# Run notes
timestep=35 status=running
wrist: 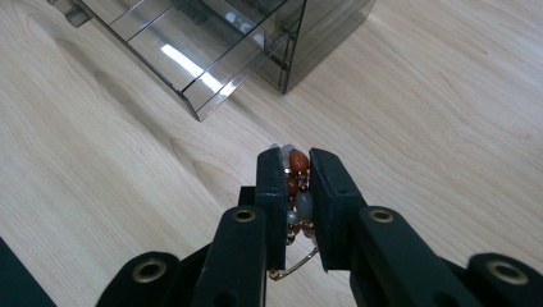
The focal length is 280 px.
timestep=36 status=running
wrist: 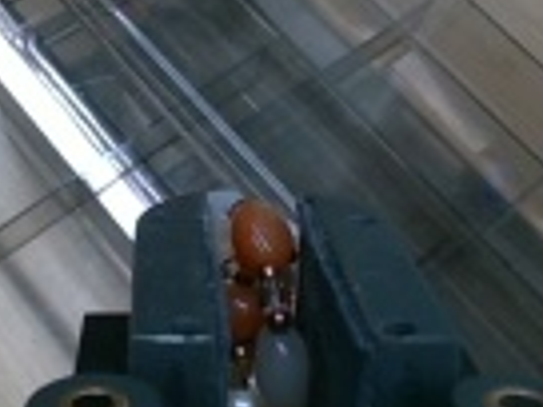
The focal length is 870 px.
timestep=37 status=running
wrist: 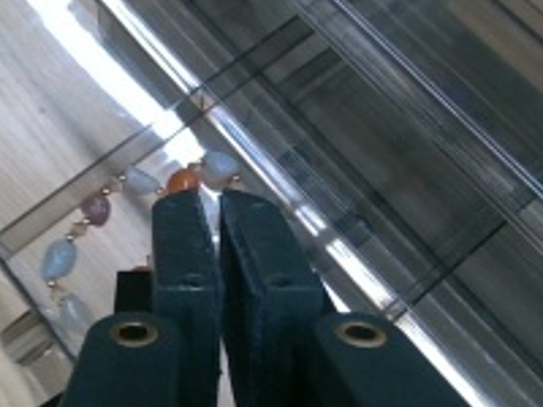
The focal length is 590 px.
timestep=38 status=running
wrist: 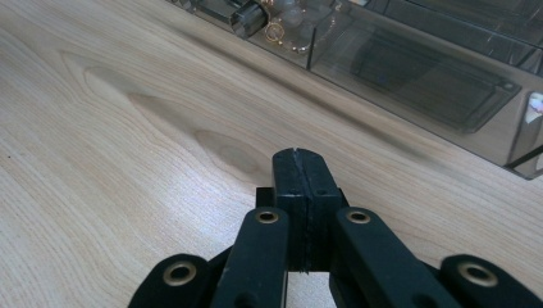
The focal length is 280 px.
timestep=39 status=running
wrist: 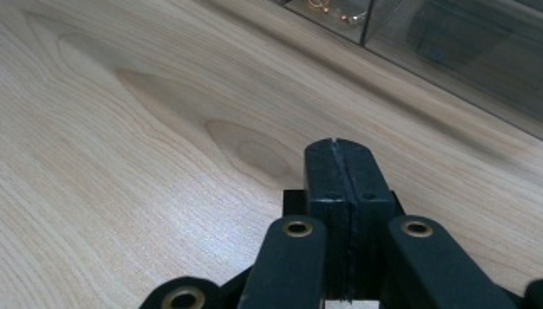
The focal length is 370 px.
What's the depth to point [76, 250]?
Approximately 5.4 inches.
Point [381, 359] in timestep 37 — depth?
Approximately 2.6 inches.
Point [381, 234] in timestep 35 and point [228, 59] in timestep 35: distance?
Approximately 5.0 inches.
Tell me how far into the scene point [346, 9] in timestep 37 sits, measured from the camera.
Approximately 5.4 inches.
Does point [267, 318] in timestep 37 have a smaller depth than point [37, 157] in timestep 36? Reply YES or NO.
YES.
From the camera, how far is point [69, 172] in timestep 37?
Approximately 8.7 inches.
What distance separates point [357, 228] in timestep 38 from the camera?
Approximately 2.6 inches.
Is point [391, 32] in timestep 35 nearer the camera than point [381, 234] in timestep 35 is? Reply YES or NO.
NO.
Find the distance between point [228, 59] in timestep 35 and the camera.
Approximately 6.1 inches.
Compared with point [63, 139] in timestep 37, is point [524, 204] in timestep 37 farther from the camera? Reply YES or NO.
NO.
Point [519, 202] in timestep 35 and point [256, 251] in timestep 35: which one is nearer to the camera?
Point [256, 251] in timestep 35.
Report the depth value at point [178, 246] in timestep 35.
Approximately 8.1 inches.
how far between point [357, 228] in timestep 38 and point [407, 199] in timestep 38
Approximately 3.9 inches.
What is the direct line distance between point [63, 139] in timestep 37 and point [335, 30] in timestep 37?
Approximately 5.1 inches.
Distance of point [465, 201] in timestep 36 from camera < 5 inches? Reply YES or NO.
NO.
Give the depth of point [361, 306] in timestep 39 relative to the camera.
Approximately 4.8 inches.
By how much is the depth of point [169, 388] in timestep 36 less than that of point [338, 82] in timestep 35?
7.3 inches.
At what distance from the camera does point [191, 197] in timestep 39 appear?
Approximately 5.9 inches.
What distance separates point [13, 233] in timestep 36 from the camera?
Approximately 11.8 inches.
